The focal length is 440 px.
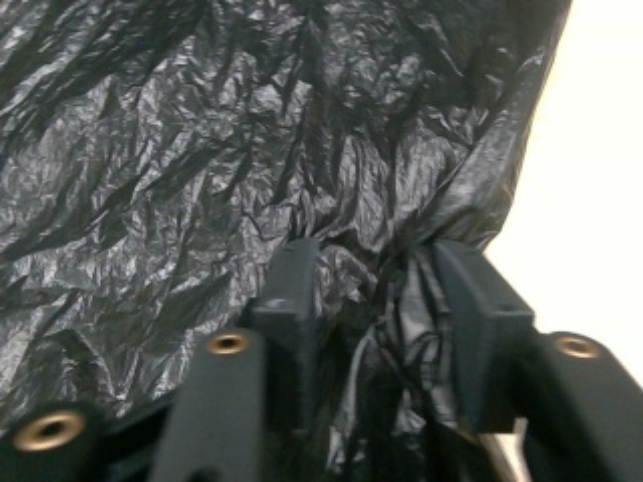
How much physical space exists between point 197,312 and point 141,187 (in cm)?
4.2

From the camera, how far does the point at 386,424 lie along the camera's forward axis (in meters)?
0.08

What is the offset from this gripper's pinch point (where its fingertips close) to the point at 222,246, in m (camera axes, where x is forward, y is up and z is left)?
(0.004, 0.005, 0.038)

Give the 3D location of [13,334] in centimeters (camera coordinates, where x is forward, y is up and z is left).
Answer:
(10.8, -2.3, 7.5)

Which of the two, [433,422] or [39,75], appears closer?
[433,422]

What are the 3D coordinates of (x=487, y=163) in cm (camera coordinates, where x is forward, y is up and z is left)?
(10.1, 1.8, -3.9)

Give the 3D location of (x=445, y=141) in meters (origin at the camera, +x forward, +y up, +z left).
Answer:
(0.105, 0.024, -0.030)

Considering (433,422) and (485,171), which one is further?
(485,171)

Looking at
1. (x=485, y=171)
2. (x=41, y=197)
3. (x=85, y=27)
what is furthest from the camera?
(x=85, y=27)

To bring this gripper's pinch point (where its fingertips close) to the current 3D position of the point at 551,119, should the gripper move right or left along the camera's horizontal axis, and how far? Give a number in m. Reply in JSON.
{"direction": "right", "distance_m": 0.056}

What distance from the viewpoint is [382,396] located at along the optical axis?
0.08m

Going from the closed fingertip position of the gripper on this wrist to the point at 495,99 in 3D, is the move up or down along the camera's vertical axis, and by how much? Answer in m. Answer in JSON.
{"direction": "up", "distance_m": 0.044}

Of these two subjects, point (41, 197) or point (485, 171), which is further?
point (41, 197)

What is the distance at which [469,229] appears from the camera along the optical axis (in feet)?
0.31

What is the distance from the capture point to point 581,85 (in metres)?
0.13

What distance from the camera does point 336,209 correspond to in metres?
0.10

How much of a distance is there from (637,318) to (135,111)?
153 mm

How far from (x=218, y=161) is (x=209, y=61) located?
4.3cm

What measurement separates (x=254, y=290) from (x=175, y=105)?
7.2 cm

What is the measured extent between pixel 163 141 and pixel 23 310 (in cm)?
5.9

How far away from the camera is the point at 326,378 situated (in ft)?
0.26

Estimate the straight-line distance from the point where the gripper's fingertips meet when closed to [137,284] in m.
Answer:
0.06

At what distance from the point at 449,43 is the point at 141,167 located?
0.10 meters

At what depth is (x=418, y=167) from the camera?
100mm

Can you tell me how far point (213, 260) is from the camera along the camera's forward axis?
4.52 inches

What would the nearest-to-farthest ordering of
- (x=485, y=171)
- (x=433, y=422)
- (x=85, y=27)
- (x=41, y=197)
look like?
(x=433, y=422), (x=485, y=171), (x=41, y=197), (x=85, y=27)

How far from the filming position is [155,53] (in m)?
0.15
